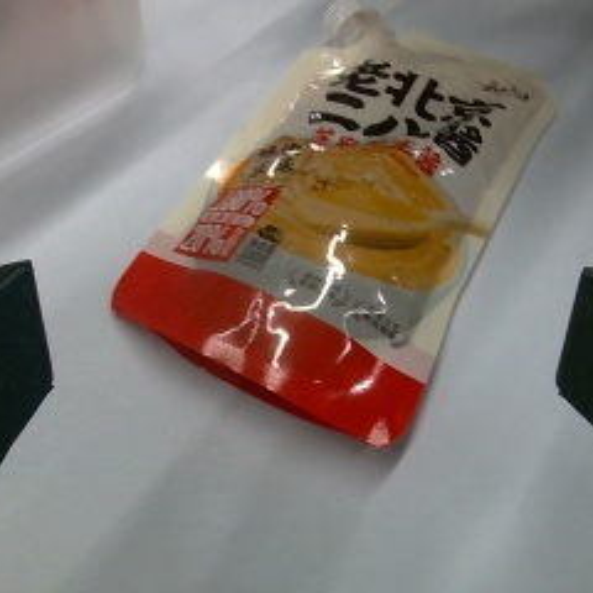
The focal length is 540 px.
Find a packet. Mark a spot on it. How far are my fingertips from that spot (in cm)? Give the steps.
Where the fingertips would meet: at (314, 306), depth ≈ 11.2 cm
Packet: at (297, 277), depth ≈ 14.0 cm
Ahead = object depth − fingertip depth = 14.0 − 11.2 = 2.8 cm
Right of the fingertips ≈ -0.2 cm
Down from the fingertips ≈ -0.7 cm
Total distance = √(ahead² + right² + down²) = √(2.8² + (-0.2)² + (-0.7)²) = 2.9 cm
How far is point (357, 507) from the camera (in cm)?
12.9
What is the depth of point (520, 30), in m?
0.232
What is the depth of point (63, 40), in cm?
18.3
